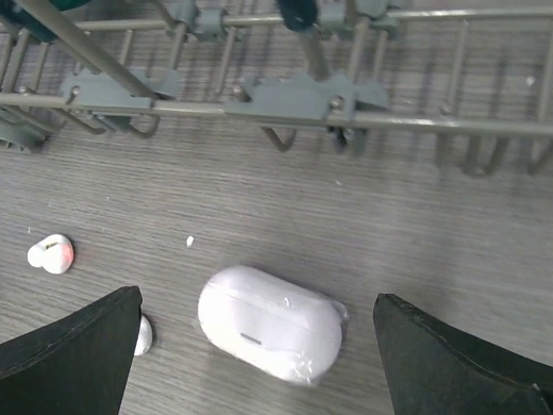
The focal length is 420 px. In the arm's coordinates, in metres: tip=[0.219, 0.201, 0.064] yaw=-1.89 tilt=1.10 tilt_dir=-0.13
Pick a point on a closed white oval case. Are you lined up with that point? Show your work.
Closed white oval case: pixel (270, 324)
Spot straight below the gripper: (277, 309)
Gap right in the picture ≈ -0.003 m
Gap up in the picture ≈ -0.005 m
Picture right, in the arm's axes = (cos(yaw), sin(yaw)) = (cos(-1.89), sin(-1.89)) = (-0.314, -0.949)
Picture up, in the arm's axes = (-sin(yaw), cos(yaw)) = (0.949, -0.314)
Move = gap right · picture right + gap up · picture up = -0.003 · (-0.314, -0.949) + (-0.005) · (0.949, -0.314) = (-0.004, 0.004) m
Goal = tip + move = (0.219, 0.201) + (-0.004, 0.004) = (0.215, 0.205) m
Length of the move = √((-0.004)² + 0.004²) = 0.006 m
Lined up (within 0.02 m)? 0.006 < 0.02, so yes
